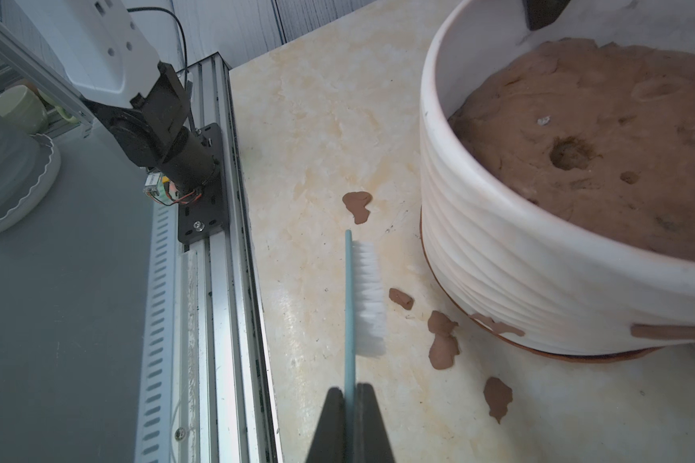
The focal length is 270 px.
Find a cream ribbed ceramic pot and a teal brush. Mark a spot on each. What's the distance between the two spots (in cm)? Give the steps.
Cream ribbed ceramic pot: pixel (525, 269), depth ≈ 11.8 cm
Teal brush: pixel (365, 305), depth ≈ 11.0 cm
Gap in the image plane ≈ 7.2 cm
Depth gap = 11.8 − 11.0 = 0.8 cm
Total distance = √(gap in the image plane² + depth gap²) = √(7.2² + 0.8²) = 7.2 cm
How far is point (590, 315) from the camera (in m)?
0.12
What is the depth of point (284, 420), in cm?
24.2
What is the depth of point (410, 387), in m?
0.23
